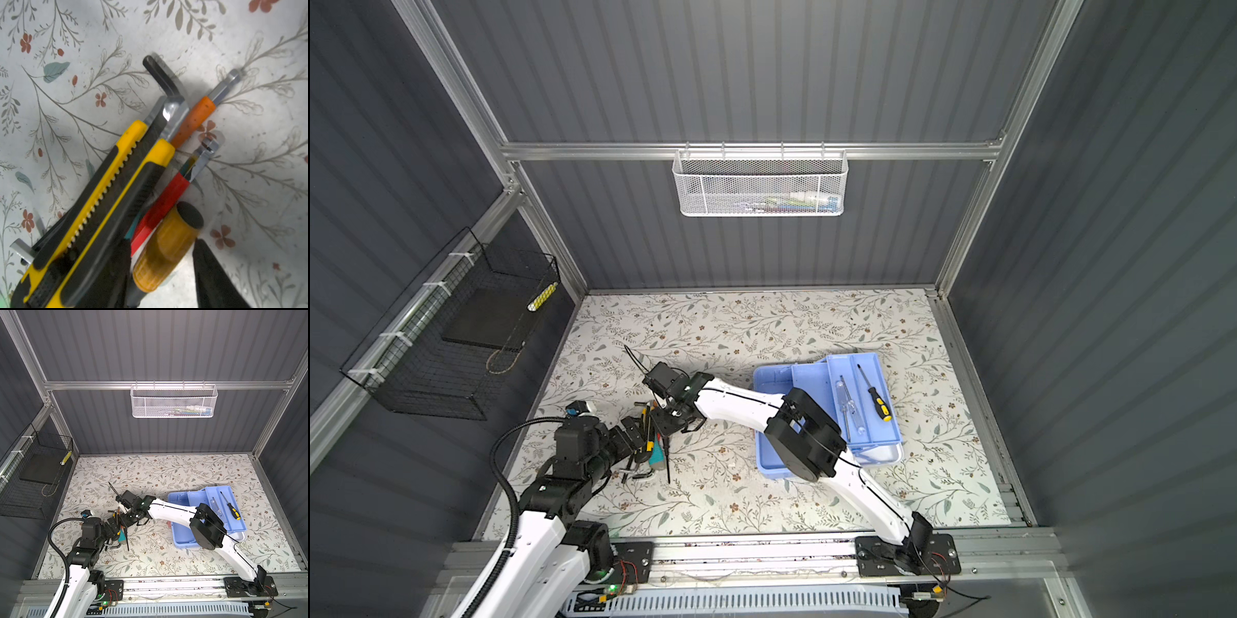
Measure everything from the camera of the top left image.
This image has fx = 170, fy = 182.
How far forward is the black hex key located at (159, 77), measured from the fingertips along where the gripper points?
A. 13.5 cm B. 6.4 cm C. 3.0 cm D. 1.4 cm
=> B
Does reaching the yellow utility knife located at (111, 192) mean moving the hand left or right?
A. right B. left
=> B
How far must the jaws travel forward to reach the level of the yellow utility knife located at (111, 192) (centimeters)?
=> 1.4 cm.
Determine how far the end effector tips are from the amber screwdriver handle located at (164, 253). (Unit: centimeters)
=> 0.4 cm.
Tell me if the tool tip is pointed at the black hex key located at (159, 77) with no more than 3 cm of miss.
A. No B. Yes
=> A
